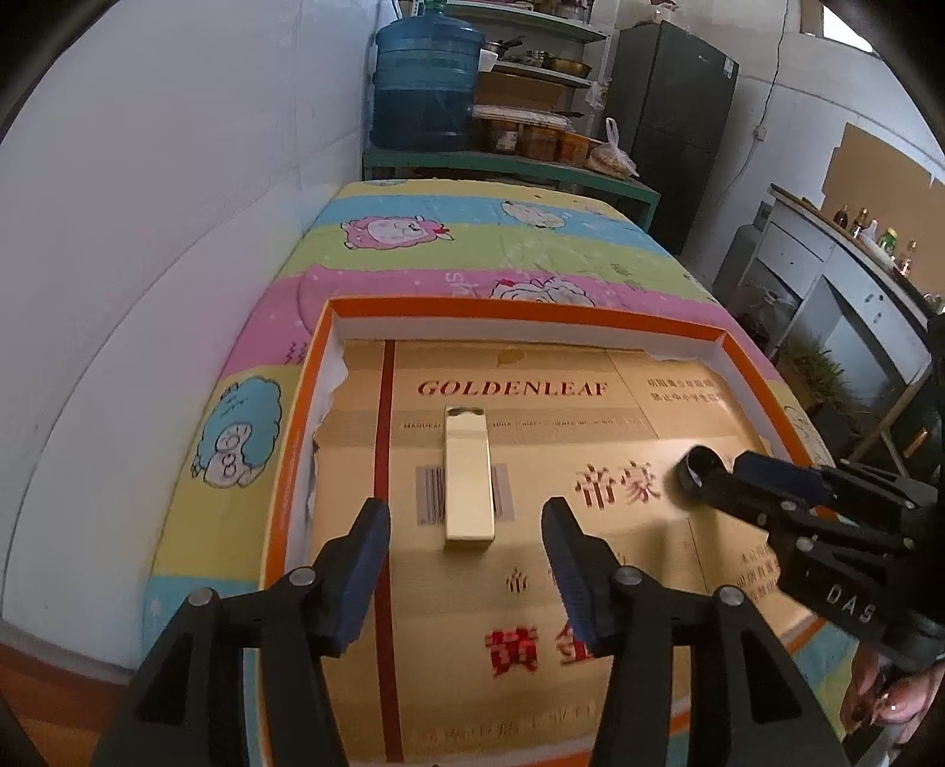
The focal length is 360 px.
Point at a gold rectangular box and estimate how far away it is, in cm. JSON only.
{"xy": [469, 475], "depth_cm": 14.0}
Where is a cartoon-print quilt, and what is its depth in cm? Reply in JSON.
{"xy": [472, 248], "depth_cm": 33.8}
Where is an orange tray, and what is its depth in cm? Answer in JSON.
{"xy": [520, 312], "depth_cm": 21.8}
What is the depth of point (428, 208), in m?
0.42
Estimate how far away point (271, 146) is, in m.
0.23
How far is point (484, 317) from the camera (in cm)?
21.7
